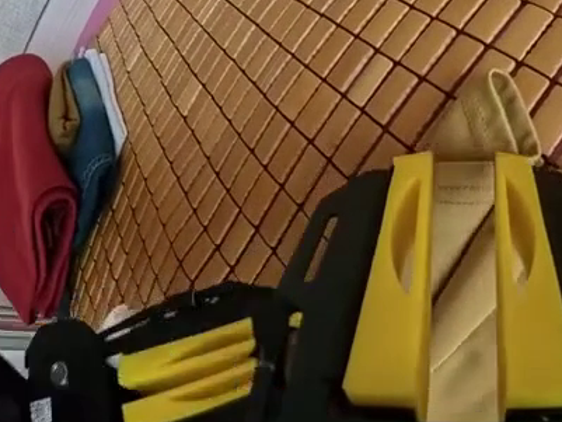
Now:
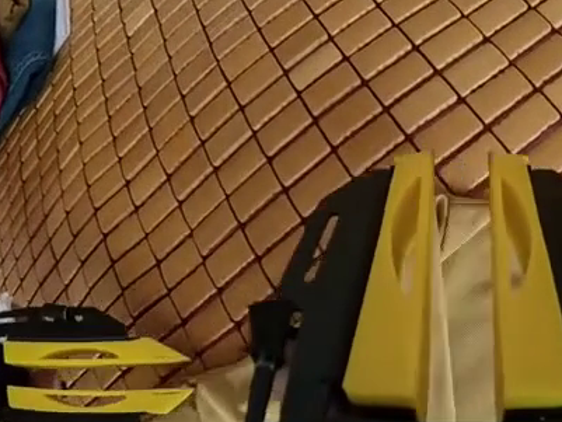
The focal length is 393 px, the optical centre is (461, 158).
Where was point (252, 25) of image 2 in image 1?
[299, 65]
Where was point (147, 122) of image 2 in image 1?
[223, 185]
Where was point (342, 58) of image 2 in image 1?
[393, 64]
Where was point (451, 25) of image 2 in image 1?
[488, 0]
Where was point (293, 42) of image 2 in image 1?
[342, 66]
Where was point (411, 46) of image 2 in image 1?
[455, 32]
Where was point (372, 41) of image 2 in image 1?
[417, 39]
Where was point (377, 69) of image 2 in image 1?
[430, 62]
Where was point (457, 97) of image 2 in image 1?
[515, 62]
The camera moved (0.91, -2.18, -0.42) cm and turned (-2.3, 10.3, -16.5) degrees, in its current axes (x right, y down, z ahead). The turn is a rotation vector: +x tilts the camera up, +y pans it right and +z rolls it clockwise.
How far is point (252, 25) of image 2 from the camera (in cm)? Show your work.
Match in image 1: (299, 65)
Lens distortion: too large to triangulate
Depth by eye ≈ 24.2 cm
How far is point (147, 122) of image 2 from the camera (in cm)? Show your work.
Match in image 1: (223, 185)
Lens distortion: too large to triangulate
Depth by eye ≈ 23.3 cm
